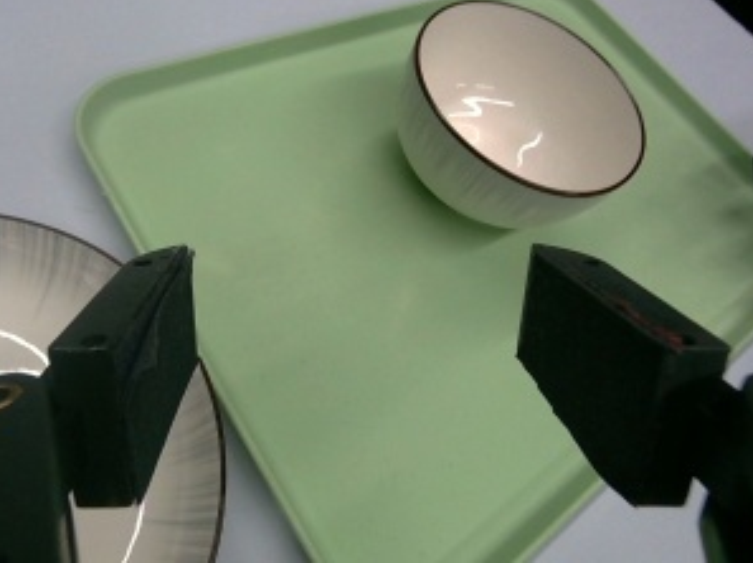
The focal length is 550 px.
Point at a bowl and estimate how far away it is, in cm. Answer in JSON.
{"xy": [521, 133], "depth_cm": 29.2}
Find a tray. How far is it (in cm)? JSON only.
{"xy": [361, 287], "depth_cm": 25.0}
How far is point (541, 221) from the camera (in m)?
0.24
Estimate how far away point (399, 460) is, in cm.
21.8
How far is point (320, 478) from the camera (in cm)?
20.7
